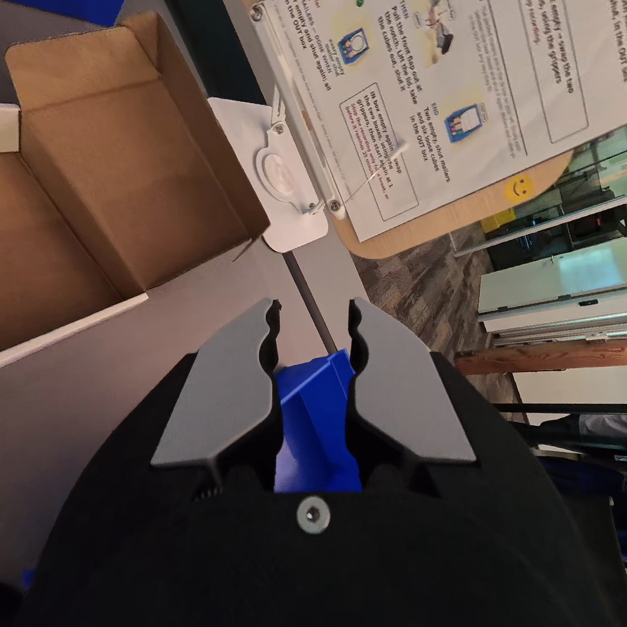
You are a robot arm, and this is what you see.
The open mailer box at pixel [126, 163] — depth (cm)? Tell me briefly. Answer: Roughly 23.0 centimetres.
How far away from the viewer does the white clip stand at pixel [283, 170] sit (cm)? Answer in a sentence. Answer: It's 45.6 centimetres away.
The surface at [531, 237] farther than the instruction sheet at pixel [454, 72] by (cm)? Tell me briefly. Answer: Around 427.3 centimetres, I think.
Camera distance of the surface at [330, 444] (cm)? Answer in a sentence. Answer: The surface at [330, 444] sits about 41.0 centimetres away.
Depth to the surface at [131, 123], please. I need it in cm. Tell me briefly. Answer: Maybe 23.0 centimetres.
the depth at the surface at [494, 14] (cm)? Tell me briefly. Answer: Depth: 24.2 centimetres.
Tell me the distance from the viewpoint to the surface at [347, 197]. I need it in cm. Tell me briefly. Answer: 31.7 centimetres.
